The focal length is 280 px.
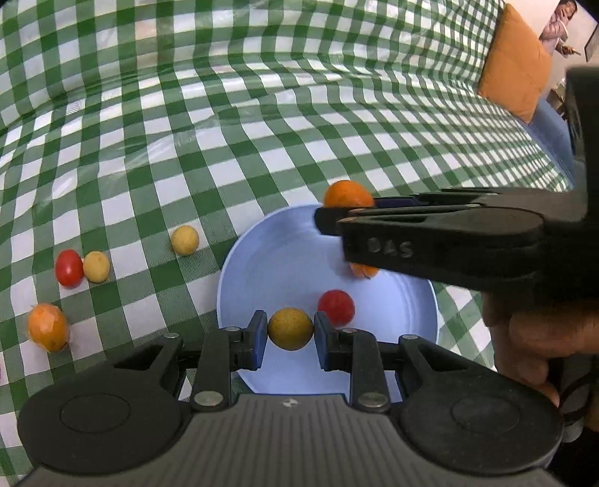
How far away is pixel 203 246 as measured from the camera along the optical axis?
250mm

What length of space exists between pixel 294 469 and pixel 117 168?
1.052 feet

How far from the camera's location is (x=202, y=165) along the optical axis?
0.286m

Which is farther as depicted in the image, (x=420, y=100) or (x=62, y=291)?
(x=420, y=100)

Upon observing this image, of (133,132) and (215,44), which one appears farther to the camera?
(215,44)

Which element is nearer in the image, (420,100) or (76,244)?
(76,244)

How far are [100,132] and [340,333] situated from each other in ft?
1.215

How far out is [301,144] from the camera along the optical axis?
33.5 centimetres

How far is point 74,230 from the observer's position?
8.48 inches

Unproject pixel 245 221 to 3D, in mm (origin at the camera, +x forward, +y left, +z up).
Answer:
(269, 47, 27)

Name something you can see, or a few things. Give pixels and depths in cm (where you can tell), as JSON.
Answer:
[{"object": "green checked cloth", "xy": [261, 131], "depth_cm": 33.1}, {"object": "orange fruit", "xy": [364, 271]}, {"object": "red tomato", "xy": [69, 268], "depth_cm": 18.1}, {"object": "small yellow-brown round fruit", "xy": [289, 329], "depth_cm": 13.5}, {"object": "light blue bowl", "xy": [231, 270], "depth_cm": 21.9}, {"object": "orange cushion", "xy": [514, 64]}]

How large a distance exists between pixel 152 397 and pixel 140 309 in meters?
0.180

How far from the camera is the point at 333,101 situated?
0.407 meters

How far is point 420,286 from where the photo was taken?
257mm

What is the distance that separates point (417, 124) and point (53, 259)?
586 millimetres

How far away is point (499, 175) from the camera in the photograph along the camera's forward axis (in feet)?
1.552

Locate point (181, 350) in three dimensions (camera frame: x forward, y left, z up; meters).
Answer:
(0.086, 0.038, -0.035)

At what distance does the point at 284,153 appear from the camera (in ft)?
1.053
